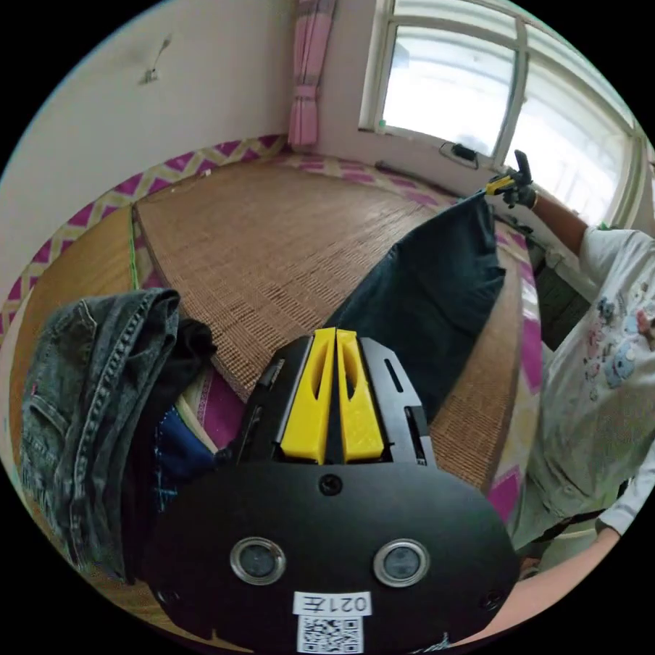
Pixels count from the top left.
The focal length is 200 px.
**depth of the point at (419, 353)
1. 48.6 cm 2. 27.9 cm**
2

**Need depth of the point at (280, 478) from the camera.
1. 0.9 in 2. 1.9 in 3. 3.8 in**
2

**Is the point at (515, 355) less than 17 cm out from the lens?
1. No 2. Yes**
1

